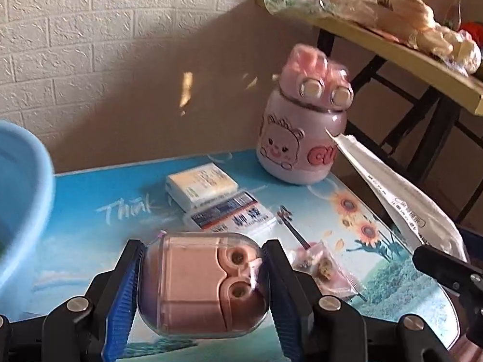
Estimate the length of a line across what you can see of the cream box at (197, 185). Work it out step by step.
Physical size: about 6.6 cm
Edge pixels: (171, 196), (227, 174)
Size in the image = sqrt((227 - 171)^2 + (196 - 174)^2) = 60 px
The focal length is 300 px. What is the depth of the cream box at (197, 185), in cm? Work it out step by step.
Depth = focal length * physical size / size in the image = 300 * 6.6 / 60 = 33.0 cm
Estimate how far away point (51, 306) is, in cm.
19.3
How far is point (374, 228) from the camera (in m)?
0.31
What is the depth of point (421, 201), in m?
0.17
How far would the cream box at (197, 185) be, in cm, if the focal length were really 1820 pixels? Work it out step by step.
Depth = focal length * physical size / size in the image = 1820 * 6.6 / 60 = 200.2 cm
